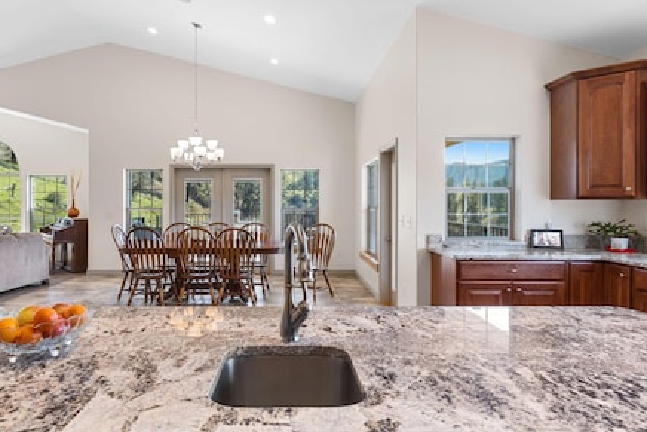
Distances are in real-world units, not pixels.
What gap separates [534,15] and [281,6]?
223 centimetres

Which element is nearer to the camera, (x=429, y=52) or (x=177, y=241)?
(x=429, y=52)

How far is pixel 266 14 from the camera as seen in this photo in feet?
15.2

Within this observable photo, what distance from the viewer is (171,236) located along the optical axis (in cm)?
546

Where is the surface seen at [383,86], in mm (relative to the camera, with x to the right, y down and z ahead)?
(688, -1515, 5343)

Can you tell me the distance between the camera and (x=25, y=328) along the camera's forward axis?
1.02 metres

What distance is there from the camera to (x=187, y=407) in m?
0.83

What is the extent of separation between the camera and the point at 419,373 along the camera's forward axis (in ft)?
3.40

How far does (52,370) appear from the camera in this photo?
0.99 meters

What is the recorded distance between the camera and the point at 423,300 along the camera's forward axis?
4.04 m

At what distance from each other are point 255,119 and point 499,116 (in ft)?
14.3

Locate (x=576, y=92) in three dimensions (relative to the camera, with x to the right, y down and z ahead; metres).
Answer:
(2.00, -0.98, 3.73)

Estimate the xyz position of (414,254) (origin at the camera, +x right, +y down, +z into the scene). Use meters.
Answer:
(0.80, 0.35, 4.09)

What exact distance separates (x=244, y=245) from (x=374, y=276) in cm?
198

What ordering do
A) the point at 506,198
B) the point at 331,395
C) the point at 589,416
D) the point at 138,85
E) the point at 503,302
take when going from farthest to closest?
the point at 138,85 > the point at 506,198 > the point at 503,302 > the point at 331,395 > the point at 589,416

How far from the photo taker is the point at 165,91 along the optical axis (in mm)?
7315

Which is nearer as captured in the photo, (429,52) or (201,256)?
(429,52)

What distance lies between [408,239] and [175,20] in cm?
400

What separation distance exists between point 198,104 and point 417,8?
4.45 metres

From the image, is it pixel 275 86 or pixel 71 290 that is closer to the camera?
pixel 71 290

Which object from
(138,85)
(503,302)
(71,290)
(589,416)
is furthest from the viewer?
(138,85)

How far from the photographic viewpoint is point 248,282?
16.9ft

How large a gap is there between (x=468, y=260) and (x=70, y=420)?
3097 millimetres
